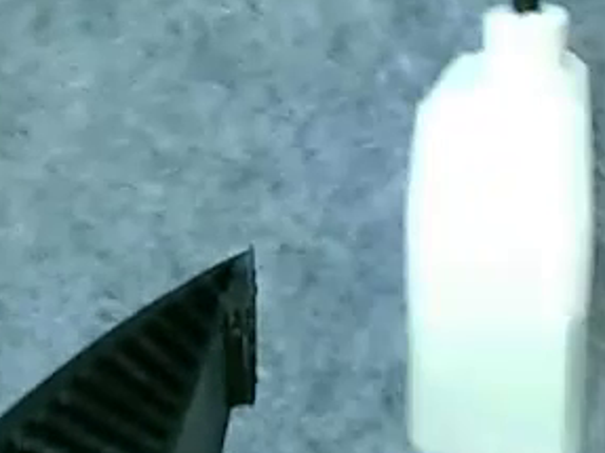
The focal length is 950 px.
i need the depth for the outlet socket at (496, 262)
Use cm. 11.9
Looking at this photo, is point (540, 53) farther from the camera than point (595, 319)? No
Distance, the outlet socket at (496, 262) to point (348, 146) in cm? 3.0
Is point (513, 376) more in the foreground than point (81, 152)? Yes
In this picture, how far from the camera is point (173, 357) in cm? 11.1
